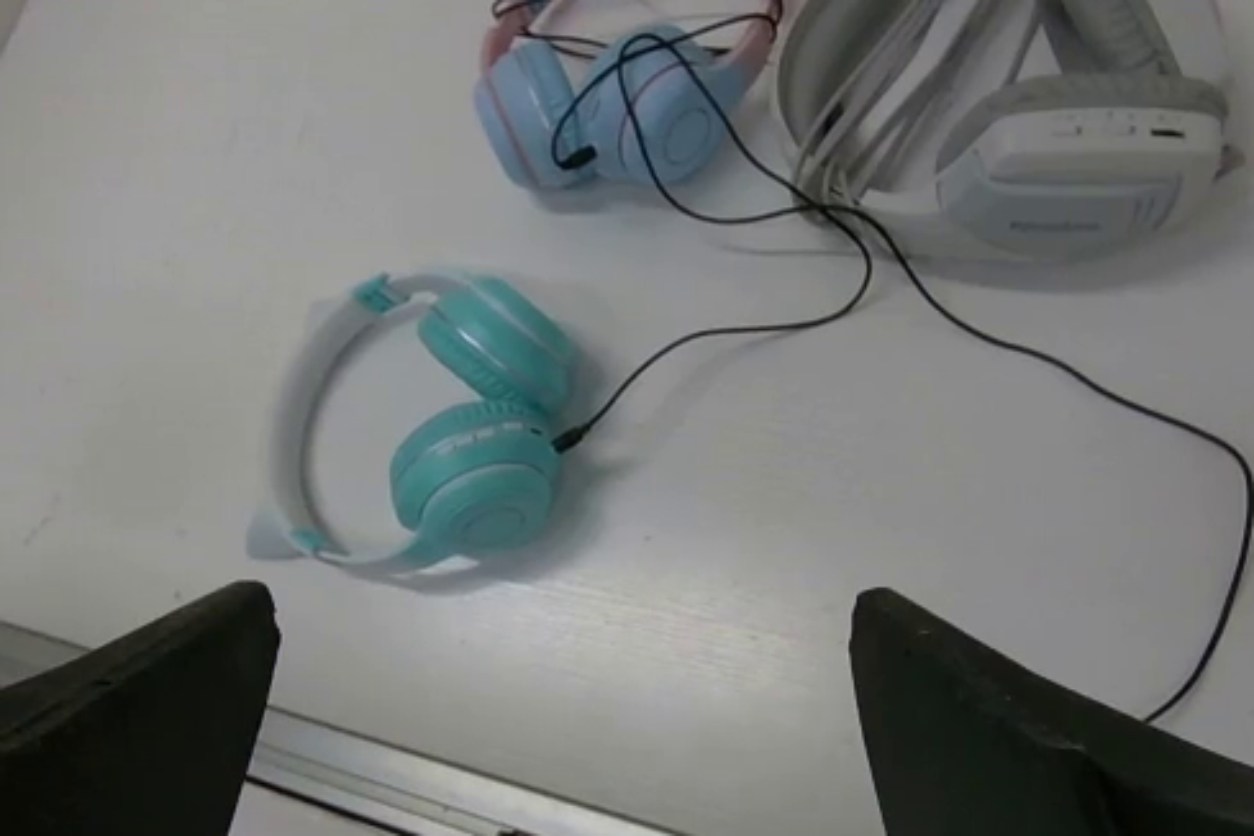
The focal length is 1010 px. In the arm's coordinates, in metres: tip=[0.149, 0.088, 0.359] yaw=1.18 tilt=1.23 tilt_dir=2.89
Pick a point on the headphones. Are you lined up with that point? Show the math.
Headphones: pixel (1078, 162)
Going straight down, the gripper lands at: (867, 754)
Error right in the picture ≈ 0.117 m
Error up in the picture ≈ 0.229 m
Picture right, in the arm's axes = (cos(yaw), sin(yaw)) = (cos(1.18), sin(1.18)) = (0.381, 0.925)
Picture up, in the arm's axes = (-sin(yaw), cos(yaw)) = (-0.925, 0.381)
Move = error right × picture right + error up × picture up = 0.117 × (0.381, 0.925) + 0.229 × (-0.925, 0.381) = (-0.167, 0.195) m
New position = tip + move = (0.149, 0.088) + (-0.167, 0.195) = (-0.018, 0.283) m
Distance to move = √((-0.167)² + 0.195²) = 0.257 m
Lined up (within 0.02 m)? 0.257 ≥ 0.02, so no
